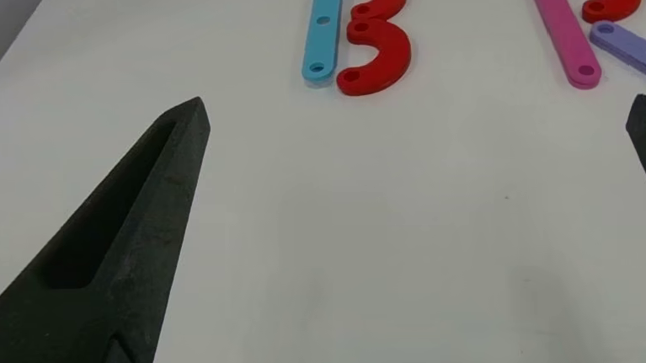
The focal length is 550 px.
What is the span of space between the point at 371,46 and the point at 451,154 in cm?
10.8

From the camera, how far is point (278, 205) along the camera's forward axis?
0.949 ft

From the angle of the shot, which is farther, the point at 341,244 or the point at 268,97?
the point at 268,97

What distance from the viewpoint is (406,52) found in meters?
0.332

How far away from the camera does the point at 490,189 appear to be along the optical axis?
26.5cm

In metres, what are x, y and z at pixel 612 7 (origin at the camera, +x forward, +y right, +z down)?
(0.318, 0.183, -0.110)

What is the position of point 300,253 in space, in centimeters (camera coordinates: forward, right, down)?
(26.8, -1.0, 3.4)

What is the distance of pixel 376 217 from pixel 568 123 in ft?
0.381

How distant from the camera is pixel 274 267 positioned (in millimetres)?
267

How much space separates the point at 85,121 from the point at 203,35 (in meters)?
0.101

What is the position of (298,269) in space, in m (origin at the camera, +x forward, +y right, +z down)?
(0.263, -0.011, 0.041)

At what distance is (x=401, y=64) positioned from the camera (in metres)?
0.327

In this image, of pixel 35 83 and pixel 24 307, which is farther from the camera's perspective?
pixel 35 83

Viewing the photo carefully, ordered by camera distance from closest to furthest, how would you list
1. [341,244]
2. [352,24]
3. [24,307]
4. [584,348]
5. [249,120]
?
[24,307] → [584,348] → [341,244] → [249,120] → [352,24]

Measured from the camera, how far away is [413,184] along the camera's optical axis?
0.278 m

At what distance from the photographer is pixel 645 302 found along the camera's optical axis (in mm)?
214

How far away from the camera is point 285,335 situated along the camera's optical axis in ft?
0.802

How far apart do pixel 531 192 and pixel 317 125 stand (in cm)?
12.7

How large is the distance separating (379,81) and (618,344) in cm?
18.8

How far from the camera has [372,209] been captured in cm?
27.4

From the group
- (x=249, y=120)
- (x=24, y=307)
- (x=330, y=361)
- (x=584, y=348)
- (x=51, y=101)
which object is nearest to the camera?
(x=24, y=307)

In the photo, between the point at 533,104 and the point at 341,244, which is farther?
the point at 533,104

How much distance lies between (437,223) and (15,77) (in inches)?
13.36
